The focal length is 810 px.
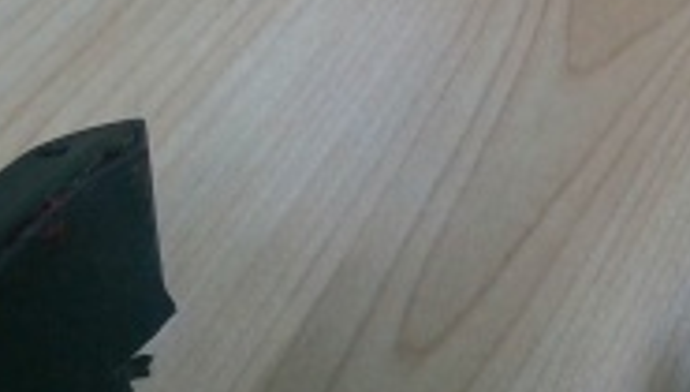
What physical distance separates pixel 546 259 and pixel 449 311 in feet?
0.06

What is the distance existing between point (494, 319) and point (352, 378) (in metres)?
0.02

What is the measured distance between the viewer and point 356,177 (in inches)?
5.27

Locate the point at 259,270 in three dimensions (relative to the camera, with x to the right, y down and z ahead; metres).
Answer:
(-0.013, 0.011, 0.127)

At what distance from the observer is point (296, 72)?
145 mm

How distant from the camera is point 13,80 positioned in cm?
14.9

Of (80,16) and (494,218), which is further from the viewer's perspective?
(80,16)

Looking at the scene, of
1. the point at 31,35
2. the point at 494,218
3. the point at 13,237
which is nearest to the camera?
the point at 13,237

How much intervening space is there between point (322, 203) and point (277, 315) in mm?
20

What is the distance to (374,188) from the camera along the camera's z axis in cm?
13.3

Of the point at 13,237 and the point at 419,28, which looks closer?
the point at 13,237

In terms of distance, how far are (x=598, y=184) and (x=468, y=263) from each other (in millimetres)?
26

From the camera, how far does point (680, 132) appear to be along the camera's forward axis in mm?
133

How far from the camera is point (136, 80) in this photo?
0.15 metres

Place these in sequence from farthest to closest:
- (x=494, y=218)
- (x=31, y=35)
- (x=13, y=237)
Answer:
(x=31, y=35) > (x=494, y=218) > (x=13, y=237)

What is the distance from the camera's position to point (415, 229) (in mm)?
128

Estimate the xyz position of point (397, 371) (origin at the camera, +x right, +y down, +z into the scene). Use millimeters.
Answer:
(8, 25, 118)

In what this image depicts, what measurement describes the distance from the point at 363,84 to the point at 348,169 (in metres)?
0.02

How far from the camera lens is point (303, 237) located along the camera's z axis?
129mm

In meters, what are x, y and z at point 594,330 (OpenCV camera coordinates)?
(0.037, 0.020, 0.118)

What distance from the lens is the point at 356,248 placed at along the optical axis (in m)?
0.13

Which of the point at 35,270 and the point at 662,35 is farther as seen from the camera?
the point at 662,35

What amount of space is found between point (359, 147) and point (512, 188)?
0.03m
